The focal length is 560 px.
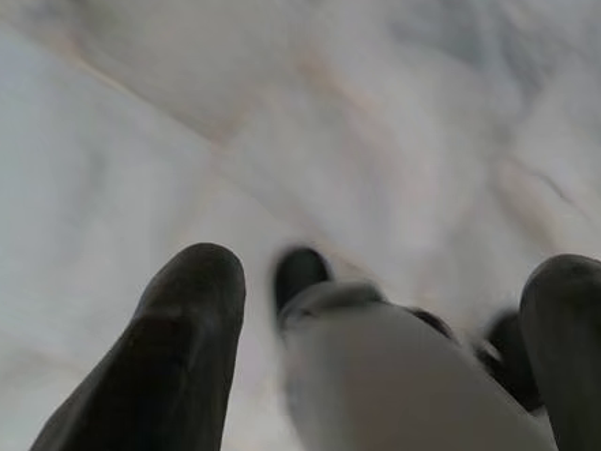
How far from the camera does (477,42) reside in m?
0.640

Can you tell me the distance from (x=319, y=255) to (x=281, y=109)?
0.166 meters

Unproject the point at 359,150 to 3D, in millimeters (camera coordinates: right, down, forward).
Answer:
(67, -85, 629)

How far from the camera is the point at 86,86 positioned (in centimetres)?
60.2

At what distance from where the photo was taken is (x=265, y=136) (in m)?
0.619

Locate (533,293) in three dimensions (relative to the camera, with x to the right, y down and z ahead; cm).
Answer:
(4.2, 1.2, 9.7)

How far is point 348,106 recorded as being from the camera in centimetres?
62.7

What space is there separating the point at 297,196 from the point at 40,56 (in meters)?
0.298

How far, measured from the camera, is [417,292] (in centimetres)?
63.7

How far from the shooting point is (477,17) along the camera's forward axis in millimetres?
640

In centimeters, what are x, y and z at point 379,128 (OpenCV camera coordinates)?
(9.0, -11.0, 63.0)

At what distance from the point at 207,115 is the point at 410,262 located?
0.280 meters

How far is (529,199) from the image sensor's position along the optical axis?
2.128 feet

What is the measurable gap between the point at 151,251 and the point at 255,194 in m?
0.128

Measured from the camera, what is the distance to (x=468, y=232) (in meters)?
0.641

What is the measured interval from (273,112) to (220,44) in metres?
0.090

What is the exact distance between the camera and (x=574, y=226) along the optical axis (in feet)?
2.154

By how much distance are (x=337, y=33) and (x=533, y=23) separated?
0.237 metres
